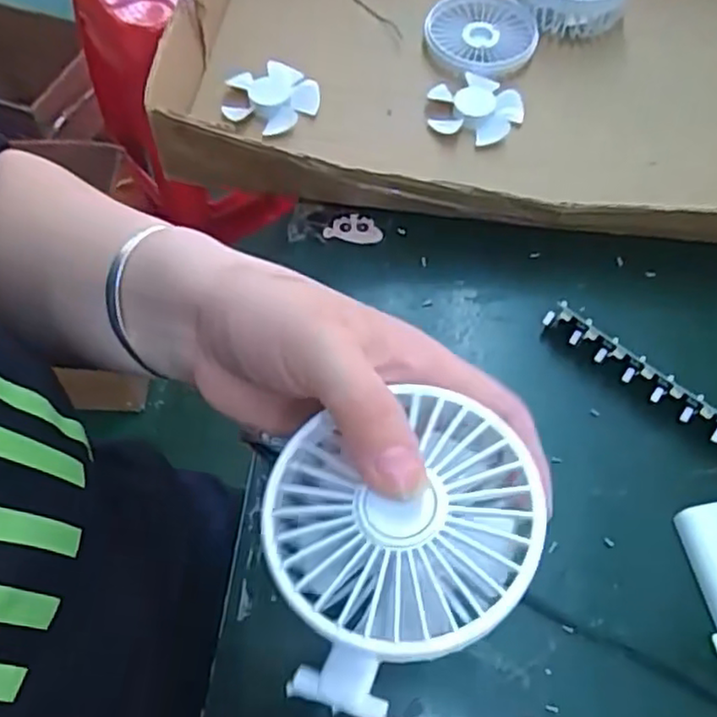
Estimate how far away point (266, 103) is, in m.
0.498
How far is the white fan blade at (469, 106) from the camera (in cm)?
51.3
